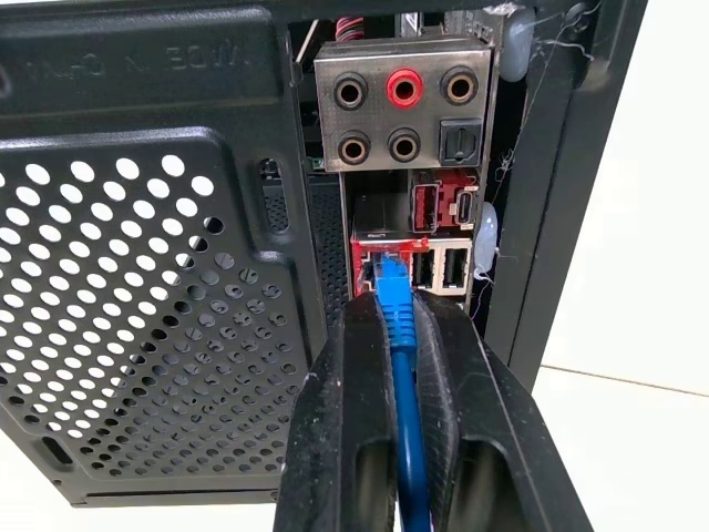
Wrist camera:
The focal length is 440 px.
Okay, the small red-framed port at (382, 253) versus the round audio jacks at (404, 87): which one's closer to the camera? The round audio jacks.
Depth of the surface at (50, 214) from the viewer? 104 millimetres.
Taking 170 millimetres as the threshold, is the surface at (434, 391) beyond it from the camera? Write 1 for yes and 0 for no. 0
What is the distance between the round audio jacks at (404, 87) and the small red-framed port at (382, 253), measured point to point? 42 millimetres.
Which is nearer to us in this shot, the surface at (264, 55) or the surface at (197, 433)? The surface at (264, 55).
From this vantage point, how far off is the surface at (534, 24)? 84 millimetres.
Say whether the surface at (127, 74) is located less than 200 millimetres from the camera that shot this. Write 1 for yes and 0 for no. 1
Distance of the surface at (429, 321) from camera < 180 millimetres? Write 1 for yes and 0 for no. 1
